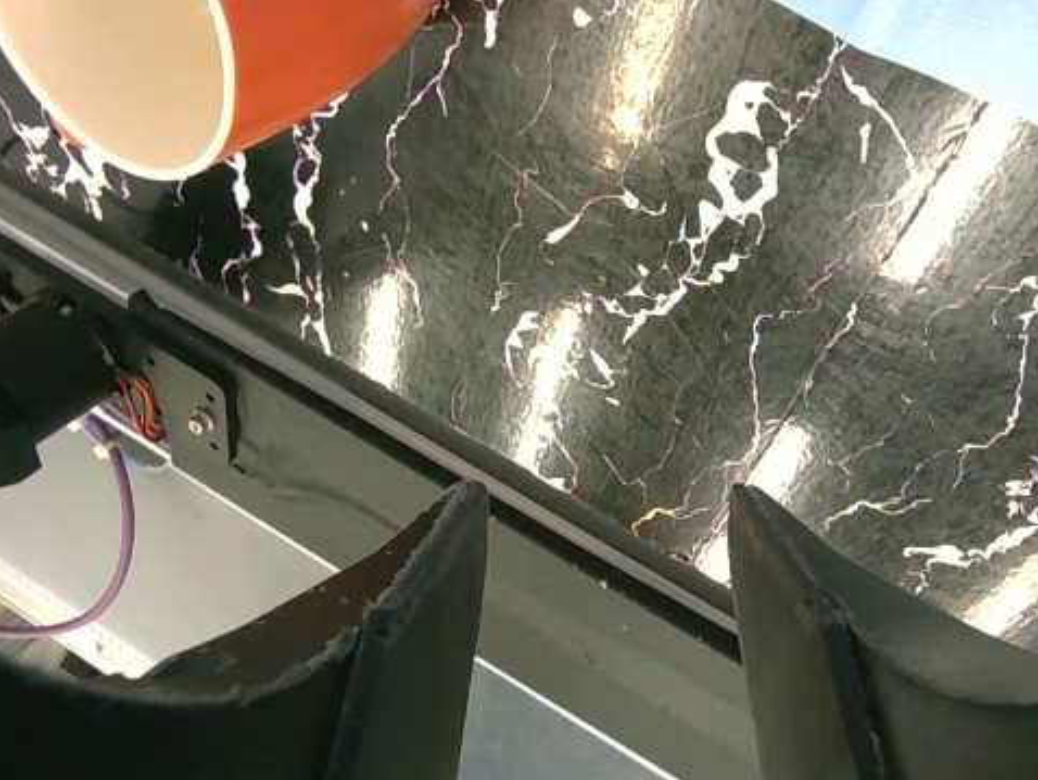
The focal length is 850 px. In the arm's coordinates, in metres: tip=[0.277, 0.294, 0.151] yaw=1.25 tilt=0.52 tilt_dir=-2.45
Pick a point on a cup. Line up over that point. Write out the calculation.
Cup: pixel (183, 5)
Where the gripper would land: (814, 210)
Offset right in the picture: about -0.161 m
Offset up in the picture: about 0.058 m
Picture right, in the arm's axes = (cos(yaw), sin(yaw)) = (cos(1.25), sin(1.25)) = (0.315, 0.949)
Picture up, in the arm's axes = (-sin(yaw), cos(yaw)) = (-0.949, 0.315)
Move = offset right * picture right + offset up * picture up = -0.161 * (0.315, 0.949) + 0.058 * (-0.949, 0.315) = (-0.106, -0.135) m
Goal = tip + move = (0.277, 0.294) + (-0.106, -0.135) = (0.171, 0.159) m
Distance to move = sqrt((-0.106)^2 + (-0.135)^2) = 0.172 m
Lined up before the move (within 0.02 m)? 0.172 >= 0.02, so no
